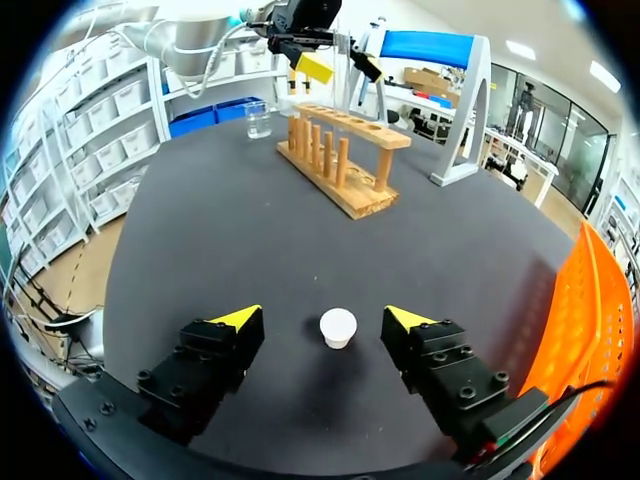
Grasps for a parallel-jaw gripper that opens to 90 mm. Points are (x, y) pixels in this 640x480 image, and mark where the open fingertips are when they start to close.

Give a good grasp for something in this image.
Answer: [[304, 329], [368, 339]]

